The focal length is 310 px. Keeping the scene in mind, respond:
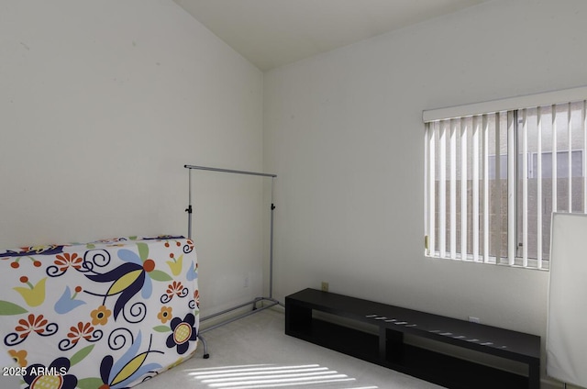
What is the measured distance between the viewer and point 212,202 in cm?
301

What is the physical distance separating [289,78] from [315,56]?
0.36m

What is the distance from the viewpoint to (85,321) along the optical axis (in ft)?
5.79

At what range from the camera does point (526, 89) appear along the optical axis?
2090 millimetres

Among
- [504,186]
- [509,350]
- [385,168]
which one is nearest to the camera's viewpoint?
[509,350]

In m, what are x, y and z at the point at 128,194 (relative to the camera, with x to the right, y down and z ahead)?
(-1.26, 0.00, 2.41)

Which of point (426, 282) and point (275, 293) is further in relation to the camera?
point (275, 293)

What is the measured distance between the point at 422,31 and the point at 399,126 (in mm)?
756

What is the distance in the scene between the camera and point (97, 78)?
7.34 feet

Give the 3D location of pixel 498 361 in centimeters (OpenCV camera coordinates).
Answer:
(140, 114, 214)

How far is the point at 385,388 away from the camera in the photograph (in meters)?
1.99

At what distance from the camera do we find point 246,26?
2.86 metres

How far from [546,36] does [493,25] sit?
1.08ft

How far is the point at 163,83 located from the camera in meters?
2.63

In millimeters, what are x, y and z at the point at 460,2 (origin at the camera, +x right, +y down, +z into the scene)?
(1206, -1385, 2262)

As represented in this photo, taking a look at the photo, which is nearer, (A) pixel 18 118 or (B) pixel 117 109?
(A) pixel 18 118

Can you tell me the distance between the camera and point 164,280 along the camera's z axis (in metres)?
2.16

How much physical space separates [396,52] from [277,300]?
2673 mm

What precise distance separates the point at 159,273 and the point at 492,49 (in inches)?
110

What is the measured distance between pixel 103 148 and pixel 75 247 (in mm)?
782

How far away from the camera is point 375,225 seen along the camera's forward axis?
108 inches

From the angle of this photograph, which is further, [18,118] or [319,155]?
[319,155]

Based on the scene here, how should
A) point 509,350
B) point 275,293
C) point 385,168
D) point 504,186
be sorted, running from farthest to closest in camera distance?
point 275,293 → point 385,168 → point 504,186 → point 509,350
